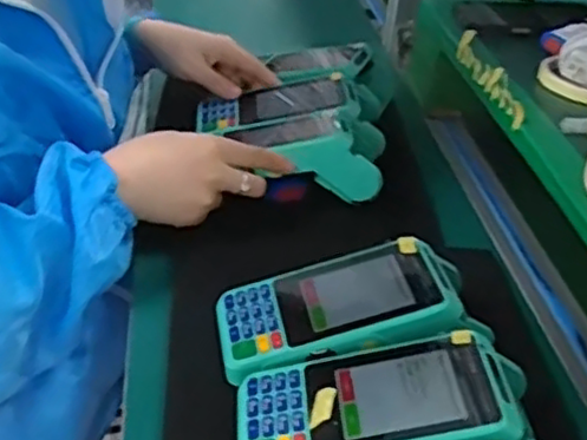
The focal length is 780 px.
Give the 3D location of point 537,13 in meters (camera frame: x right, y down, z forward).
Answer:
(0.278, -0.235, 0.893)

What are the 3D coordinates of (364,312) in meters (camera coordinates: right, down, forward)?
(0.044, 0.058, 0.487)

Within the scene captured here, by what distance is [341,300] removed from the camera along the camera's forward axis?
1.648ft

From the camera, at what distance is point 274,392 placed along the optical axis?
1.469 feet

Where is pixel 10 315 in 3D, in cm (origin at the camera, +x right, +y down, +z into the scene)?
(-19.7, 6.7, 53.6)

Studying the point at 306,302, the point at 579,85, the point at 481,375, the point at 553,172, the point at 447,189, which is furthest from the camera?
the point at 447,189

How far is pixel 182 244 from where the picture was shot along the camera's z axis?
59.5 cm

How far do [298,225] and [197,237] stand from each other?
0.276ft

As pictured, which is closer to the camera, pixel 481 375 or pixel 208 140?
pixel 481 375

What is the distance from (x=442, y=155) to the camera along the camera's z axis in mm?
771

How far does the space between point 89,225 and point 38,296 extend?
66 millimetres

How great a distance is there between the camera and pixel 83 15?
63.6 centimetres

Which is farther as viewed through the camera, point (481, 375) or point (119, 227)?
point (119, 227)

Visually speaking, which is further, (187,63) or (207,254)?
(187,63)

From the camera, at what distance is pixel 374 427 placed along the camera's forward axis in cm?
41.4

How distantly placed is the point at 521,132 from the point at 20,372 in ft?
1.39

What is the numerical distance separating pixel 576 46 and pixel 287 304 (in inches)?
13.26

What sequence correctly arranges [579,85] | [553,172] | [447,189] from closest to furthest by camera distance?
[553,172]
[579,85]
[447,189]

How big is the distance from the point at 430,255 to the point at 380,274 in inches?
1.42

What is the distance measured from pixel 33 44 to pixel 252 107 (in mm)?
221

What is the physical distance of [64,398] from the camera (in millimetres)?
630

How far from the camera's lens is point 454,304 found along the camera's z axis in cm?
47.7

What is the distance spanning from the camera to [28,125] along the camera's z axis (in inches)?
22.75
